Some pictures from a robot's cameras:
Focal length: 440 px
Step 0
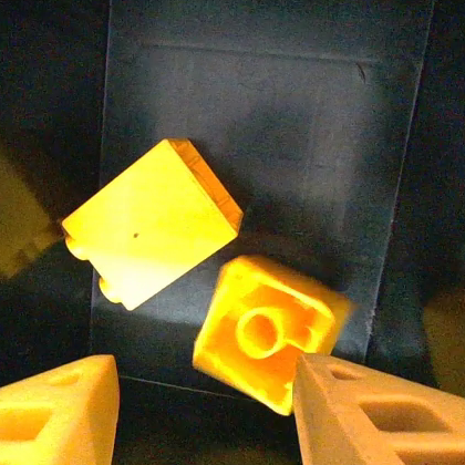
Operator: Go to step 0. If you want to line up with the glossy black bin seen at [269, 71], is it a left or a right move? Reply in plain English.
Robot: Right, as far as I can tell.
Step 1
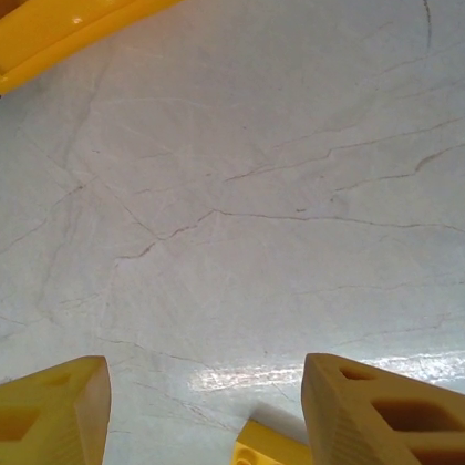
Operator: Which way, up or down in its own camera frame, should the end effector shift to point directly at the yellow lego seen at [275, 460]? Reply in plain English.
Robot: Should be down.
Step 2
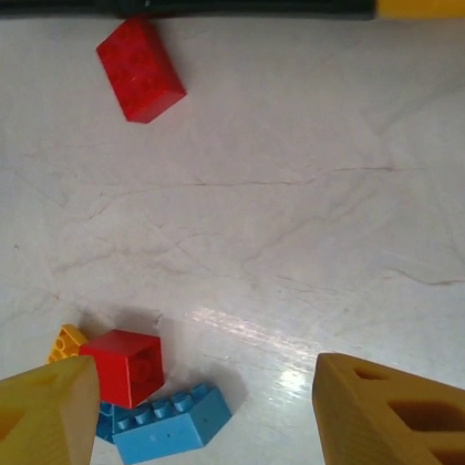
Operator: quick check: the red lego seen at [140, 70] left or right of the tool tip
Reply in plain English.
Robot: Left, as far as I can tell.
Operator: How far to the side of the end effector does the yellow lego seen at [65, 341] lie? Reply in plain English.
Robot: Estimate: 0.088 m to the left.
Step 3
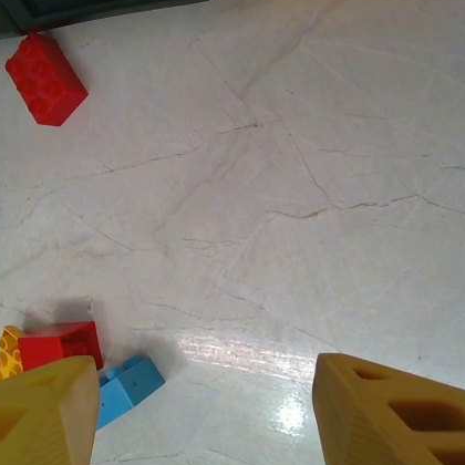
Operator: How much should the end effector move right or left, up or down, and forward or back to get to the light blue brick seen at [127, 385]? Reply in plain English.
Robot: 0.041 m to the left, 0.120 m down and 0.107 m forward.
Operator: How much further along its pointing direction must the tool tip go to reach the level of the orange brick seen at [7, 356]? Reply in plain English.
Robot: The orange brick seen at [7, 356]: 0.159 m.
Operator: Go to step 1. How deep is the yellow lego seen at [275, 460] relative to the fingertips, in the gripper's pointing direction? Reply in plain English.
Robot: Estimated 0.060 m.
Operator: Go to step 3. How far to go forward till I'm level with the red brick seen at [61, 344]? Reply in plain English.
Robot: About 0.130 m.
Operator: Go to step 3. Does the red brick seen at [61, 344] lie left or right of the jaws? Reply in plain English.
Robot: Left, no doubt.
